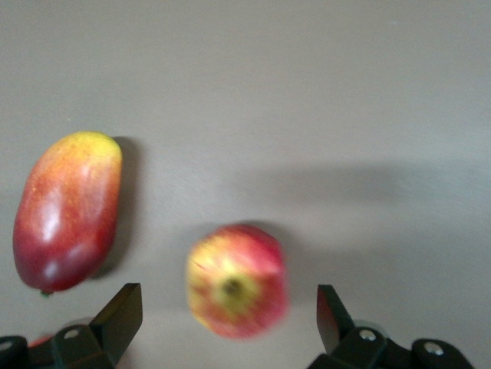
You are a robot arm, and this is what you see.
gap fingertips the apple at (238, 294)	1.2 cm
